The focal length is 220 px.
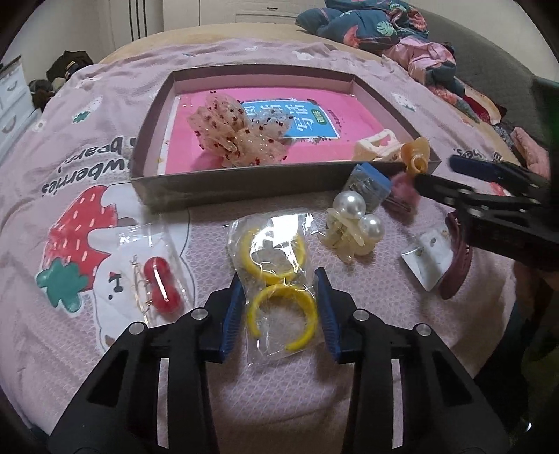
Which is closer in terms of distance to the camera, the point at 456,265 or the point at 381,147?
the point at 456,265

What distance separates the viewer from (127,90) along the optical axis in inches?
9.21

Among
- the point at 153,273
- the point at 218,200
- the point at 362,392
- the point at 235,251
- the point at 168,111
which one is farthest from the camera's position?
the point at 168,111

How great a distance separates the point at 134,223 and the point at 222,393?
0.135 meters

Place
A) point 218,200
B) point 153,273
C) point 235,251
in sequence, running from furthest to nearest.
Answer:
point 218,200
point 235,251
point 153,273

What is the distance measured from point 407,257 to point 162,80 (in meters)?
0.415

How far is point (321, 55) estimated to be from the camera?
43.5 centimetres

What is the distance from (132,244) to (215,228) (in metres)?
0.065

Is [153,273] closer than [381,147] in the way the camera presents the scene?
Yes

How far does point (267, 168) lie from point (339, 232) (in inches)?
2.54

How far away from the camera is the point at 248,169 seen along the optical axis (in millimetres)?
136

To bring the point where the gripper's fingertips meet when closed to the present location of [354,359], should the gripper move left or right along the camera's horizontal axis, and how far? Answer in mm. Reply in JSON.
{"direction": "right", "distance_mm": 27}

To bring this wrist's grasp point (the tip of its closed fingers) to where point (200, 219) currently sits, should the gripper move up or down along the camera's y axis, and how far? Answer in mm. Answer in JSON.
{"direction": "up", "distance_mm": 37}

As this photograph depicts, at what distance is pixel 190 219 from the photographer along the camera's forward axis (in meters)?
0.149

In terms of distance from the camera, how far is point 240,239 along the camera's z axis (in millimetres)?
136

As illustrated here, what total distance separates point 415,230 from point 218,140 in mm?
189

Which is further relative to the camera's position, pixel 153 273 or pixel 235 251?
pixel 235 251

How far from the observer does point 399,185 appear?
0.547 ft

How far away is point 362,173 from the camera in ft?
0.475

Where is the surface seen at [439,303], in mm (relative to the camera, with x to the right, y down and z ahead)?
(132, 67, 132)

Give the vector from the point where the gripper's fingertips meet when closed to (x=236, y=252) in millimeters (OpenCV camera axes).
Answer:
(-26, -16, 1)

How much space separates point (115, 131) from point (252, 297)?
0.242 metres

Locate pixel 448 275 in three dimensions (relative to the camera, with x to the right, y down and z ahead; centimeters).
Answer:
(14.1, 4.4, 13.4)

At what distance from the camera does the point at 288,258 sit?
12.1 cm

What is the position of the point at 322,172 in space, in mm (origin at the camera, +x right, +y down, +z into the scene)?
(33, -38, 155)

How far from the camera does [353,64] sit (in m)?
0.441

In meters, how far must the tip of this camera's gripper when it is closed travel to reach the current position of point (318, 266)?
0.029
